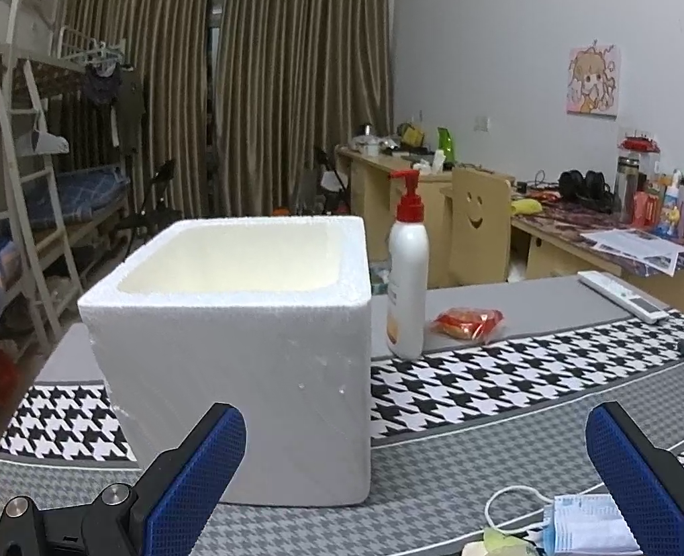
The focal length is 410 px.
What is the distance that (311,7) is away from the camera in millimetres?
3204

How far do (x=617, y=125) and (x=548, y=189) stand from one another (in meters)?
0.391

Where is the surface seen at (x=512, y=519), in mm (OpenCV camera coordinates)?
(112, 170, 235)

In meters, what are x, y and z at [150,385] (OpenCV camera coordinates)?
(-0.115, 0.061, 0.220)

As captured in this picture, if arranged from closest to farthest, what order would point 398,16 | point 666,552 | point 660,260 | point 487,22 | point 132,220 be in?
1. point 666,552
2. point 660,260
3. point 487,22
4. point 132,220
5. point 398,16

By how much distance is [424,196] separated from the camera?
1848mm

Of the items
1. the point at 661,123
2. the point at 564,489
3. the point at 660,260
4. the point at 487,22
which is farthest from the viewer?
the point at 487,22

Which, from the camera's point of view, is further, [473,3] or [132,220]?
[132,220]

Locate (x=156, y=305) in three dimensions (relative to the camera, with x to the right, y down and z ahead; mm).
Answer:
(-99, 14, 203)

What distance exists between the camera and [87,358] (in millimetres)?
435

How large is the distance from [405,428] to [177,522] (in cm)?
28.9

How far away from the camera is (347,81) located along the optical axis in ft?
11.646

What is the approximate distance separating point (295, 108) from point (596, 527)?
380.9 centimetres

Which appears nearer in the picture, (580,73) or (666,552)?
(666,552)

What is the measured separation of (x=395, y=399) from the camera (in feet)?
1.227

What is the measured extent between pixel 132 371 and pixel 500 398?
1.044ft

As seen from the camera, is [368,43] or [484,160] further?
[368,43]

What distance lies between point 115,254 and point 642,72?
3.616 meters

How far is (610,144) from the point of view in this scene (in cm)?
128.1

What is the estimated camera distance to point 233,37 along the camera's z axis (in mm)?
3171

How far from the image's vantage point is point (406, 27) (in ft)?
10.286

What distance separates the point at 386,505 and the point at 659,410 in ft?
0.963

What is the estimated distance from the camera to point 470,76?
226.0 cm
